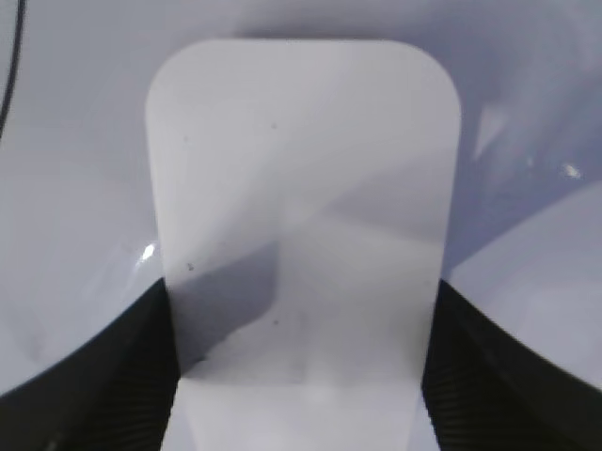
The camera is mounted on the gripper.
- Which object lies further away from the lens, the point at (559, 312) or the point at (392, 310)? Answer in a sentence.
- The point at (559, 312), it's more distant.
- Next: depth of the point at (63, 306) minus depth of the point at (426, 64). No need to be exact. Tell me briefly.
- 62 mm behind.
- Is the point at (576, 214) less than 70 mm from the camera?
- Nope.
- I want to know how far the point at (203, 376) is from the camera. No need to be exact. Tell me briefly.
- Roughly 114 mm.
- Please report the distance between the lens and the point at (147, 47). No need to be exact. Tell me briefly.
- Looks like 116 mm.
